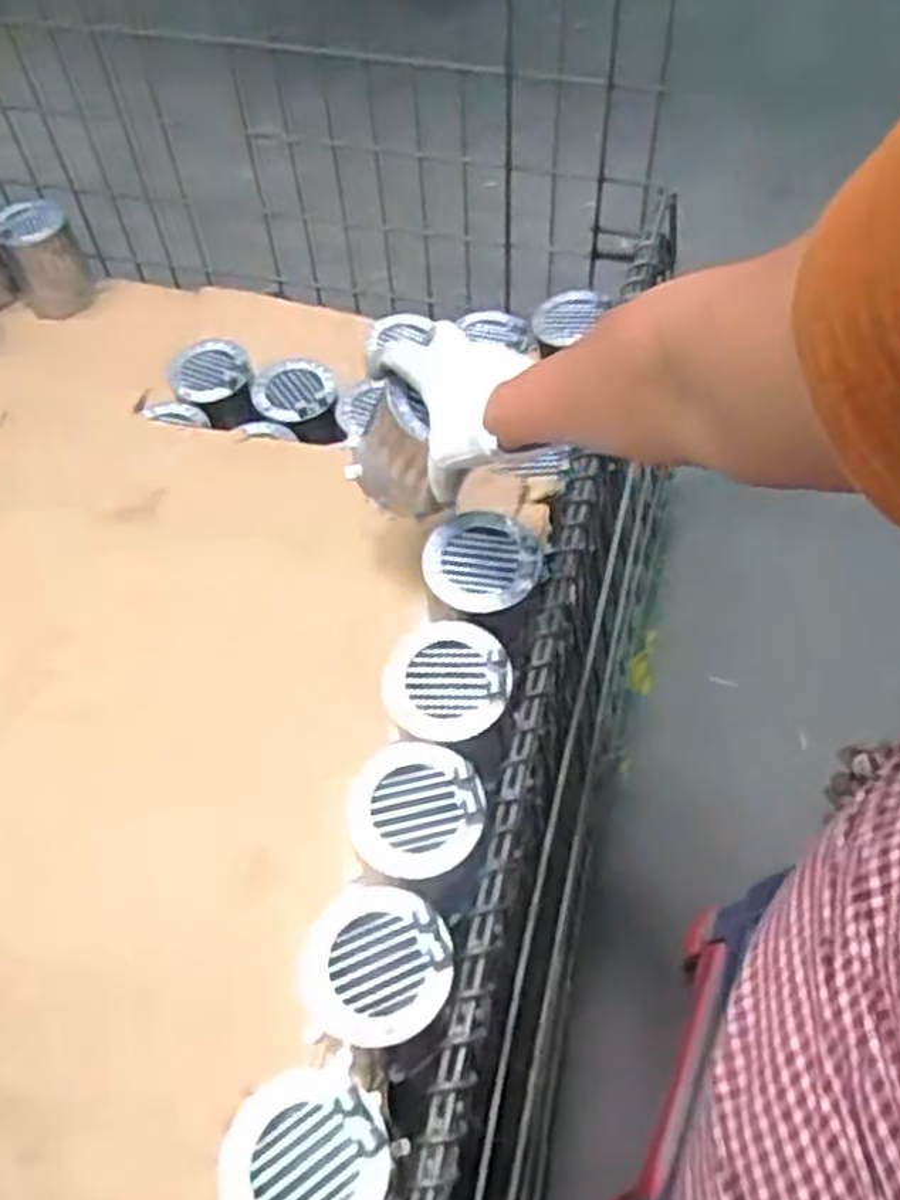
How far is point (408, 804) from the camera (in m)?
0.62
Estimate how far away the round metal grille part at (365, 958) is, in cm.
57.8
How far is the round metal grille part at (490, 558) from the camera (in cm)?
72.2
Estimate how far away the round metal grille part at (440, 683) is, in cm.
66.6
